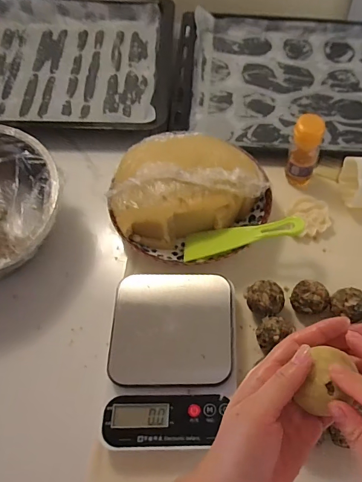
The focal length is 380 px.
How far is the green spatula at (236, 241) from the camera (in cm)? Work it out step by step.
Edges: (183, 251), (304, 221)
True size: about 14.5 cm
Apparent size = sqrt((304 - 183)^2 + (251 - 221)^2) = 125 px
Depth = focal length * true size / apparent size = 380 * 14.5 / 125 = 44.1 cm
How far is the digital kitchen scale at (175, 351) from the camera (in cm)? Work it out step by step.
Edges: (167, 274), (167, 448)
True size: about 17.7 cm
Apparent size = 448 - 274 = 174 px
Depth = focal length * true size / apparent size = 380 * 17.7 / 174 = 38.7 cm
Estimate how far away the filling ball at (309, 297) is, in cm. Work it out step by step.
Edges: (289, 298), (330, 298)
True size: about 4.6 cm
Apparent size = 330 - 289 = 41 px
Depth = focal length * true size / apparent size = 380 * 4.6 / 41 = 42.6 cm
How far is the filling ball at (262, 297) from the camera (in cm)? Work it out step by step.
Edges: (244, 296), (285, 297)
True size: about 4.6 cm
Apparent size = sqrt((285 - 244)^2 + (297 - 296)^2) = 41 px
Depth = focal length * true size / apparent size = 380 * 4.6 / 41 = 42.6 cm
